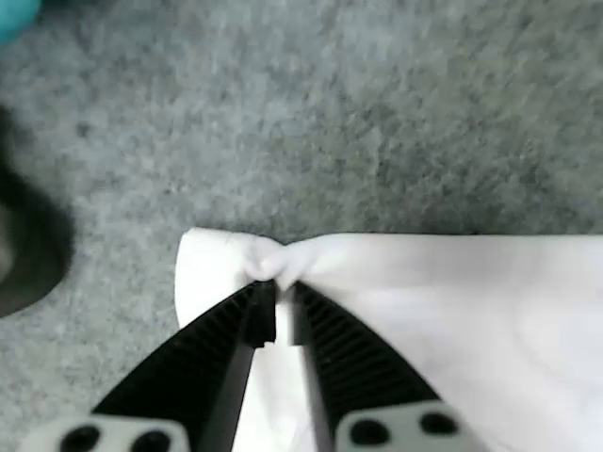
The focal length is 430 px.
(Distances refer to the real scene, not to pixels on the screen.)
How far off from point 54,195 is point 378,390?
0.320 feet

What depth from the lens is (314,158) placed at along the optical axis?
0.373 feet

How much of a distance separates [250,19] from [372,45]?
0.097 feet

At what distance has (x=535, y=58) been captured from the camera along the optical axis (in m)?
0.104

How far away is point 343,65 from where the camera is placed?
0.105 meters

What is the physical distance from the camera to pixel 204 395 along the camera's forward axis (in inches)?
3.38

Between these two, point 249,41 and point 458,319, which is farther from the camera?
point 458,319

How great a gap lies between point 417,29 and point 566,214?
0.067 m

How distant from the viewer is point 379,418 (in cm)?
7.5

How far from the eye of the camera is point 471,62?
0.343 feet

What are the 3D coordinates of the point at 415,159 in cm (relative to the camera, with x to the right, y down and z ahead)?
(3.3, -1.6, 11.4)

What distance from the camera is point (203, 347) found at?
0.099 meters

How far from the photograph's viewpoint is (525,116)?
110 millimetres

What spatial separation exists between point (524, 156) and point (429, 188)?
0.084 feet

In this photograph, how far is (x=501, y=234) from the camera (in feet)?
0.402

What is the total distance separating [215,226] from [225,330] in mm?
31

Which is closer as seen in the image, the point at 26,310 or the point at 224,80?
the point at 224,80

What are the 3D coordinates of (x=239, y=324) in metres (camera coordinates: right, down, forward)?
(-0.013, 0.027, 0.110)

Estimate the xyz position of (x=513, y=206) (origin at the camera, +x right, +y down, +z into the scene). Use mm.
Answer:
(61, -4, 120)

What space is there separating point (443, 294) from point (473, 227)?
0.069 ft
